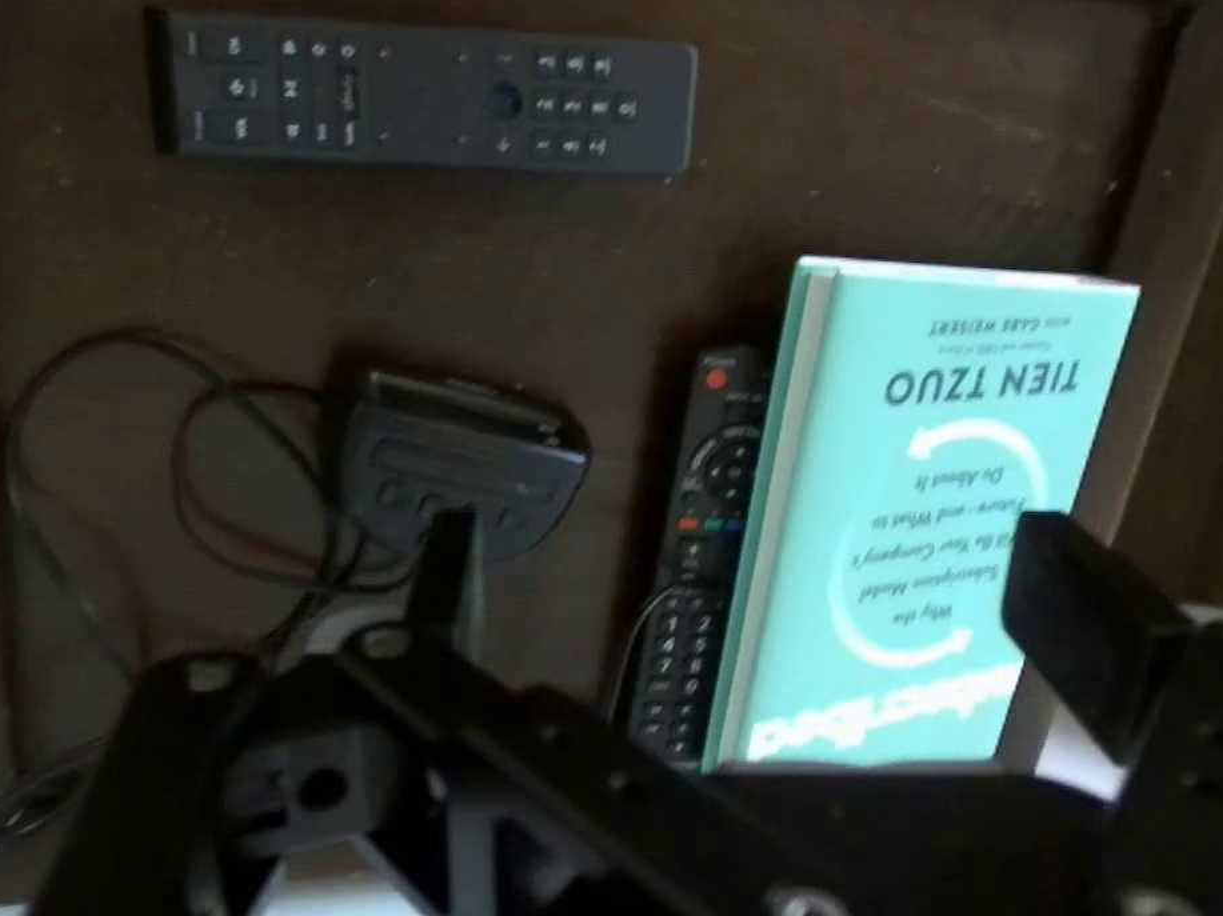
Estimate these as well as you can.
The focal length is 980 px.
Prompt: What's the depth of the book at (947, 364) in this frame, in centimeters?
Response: Looks like 38.3 centimeters.

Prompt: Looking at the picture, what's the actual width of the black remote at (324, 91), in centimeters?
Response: About 4.3 centimeters.

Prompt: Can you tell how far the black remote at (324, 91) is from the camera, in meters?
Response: I'd estimate 0.315 meters.

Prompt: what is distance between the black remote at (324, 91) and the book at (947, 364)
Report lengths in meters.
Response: ~0.251 meters

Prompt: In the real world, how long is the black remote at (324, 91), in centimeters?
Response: Around 17.5 centimeters, longest side.

